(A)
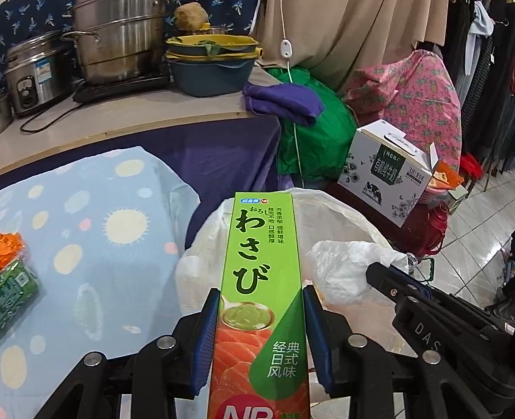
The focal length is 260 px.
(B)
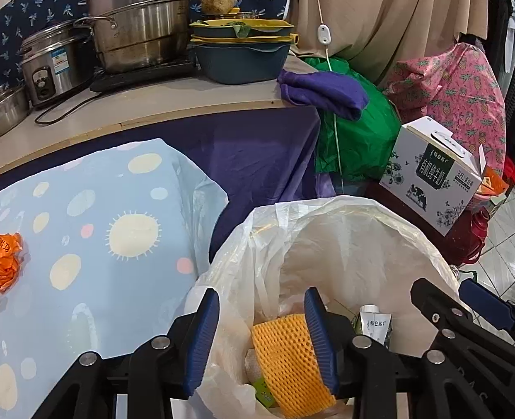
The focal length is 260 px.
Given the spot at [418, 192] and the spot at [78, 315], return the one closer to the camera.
the spot at [78, 315]

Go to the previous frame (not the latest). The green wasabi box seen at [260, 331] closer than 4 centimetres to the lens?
no

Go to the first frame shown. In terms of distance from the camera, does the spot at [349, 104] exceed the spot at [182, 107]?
yes

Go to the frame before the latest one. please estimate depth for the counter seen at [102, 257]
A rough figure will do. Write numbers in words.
twenty-seven centimetres

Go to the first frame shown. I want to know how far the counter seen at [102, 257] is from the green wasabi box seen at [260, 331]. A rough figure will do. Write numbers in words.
twenty-six centimetres

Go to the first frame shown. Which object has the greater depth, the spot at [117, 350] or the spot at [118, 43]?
the spot at [118, 43]

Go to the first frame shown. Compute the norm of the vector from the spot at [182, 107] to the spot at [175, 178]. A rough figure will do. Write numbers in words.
sixteen centimetres

